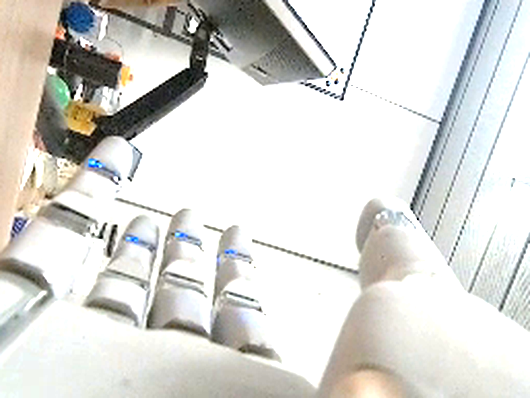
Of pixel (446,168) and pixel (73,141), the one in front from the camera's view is pixel (73,141).
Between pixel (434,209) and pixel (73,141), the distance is 6 feet.
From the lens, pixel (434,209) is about 8 feet away.
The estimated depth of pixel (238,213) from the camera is 8 feet.
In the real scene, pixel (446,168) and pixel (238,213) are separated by 4 feet, point to point.
